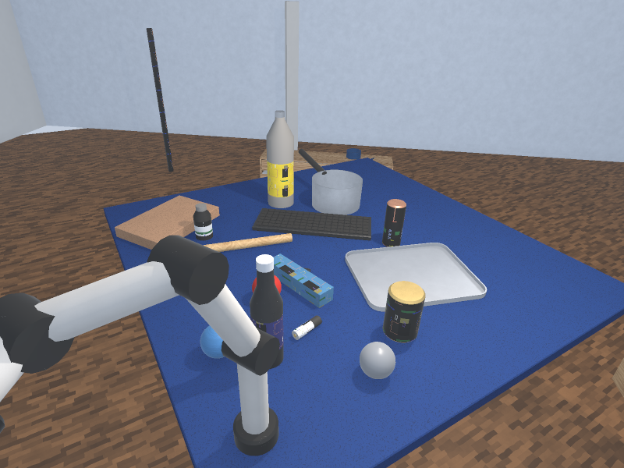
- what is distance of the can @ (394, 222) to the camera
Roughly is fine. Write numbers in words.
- Forty-five inches.
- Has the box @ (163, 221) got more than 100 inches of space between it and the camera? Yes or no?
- No.
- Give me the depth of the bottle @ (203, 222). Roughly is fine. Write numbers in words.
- Forty-five inches.
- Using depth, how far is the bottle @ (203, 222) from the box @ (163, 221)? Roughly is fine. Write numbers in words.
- Six inches.
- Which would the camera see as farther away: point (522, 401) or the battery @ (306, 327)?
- Point (522, 401).
